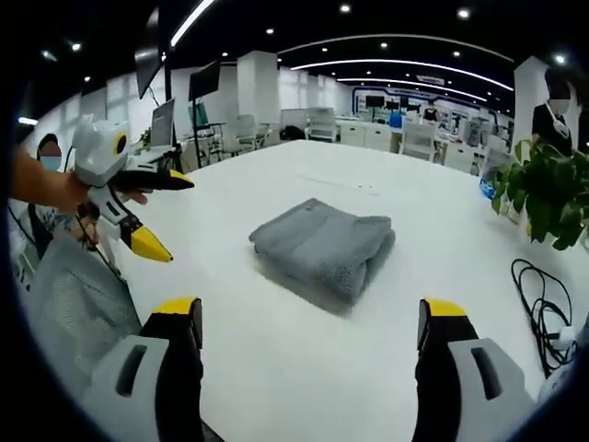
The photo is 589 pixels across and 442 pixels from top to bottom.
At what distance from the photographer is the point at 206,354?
0.530 feet

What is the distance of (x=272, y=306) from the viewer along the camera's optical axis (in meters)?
0.231

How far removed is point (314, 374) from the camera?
0.151 meters

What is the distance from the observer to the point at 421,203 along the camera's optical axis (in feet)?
1.513

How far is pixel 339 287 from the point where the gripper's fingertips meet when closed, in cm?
9.7

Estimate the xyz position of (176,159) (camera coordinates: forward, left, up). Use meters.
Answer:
(0.862, 0.695, 0.307)

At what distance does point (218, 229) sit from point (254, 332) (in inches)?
9.81

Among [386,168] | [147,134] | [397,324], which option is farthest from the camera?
[147,134]

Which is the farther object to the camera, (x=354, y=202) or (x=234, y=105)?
(x=234, y=105)

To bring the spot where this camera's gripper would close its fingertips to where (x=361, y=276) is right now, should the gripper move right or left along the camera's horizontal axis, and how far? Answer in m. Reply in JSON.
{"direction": "right", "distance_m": 0.058}

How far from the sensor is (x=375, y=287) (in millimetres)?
248

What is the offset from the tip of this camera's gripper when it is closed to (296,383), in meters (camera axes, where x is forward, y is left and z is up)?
(0.014, 0.019, -0.112)

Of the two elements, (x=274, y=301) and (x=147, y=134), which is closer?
(x=274, y=301)

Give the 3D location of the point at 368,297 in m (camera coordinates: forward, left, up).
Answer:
(0.234, -0.085, -0.109)

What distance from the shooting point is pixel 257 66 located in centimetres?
353.2

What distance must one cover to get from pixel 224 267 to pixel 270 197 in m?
0.256

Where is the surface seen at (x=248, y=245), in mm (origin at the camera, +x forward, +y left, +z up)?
(339, 99, -52)

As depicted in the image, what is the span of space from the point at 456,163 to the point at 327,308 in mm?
2743

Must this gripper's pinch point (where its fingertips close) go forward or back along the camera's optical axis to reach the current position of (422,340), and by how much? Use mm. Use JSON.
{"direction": "back", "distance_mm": 61}

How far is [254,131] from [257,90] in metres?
1.412

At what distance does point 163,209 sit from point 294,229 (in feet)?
1.459

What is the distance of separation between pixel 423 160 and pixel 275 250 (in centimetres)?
95.9

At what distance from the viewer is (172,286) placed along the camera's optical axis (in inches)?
9.64

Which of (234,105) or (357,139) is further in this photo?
(234,105)

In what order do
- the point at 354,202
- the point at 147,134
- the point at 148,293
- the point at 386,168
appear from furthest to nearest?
the point at 147,134, the point at 386,168, the point at 354,202, the point at 148,293

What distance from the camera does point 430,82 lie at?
4308mm

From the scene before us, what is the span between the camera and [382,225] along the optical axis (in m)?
0.295
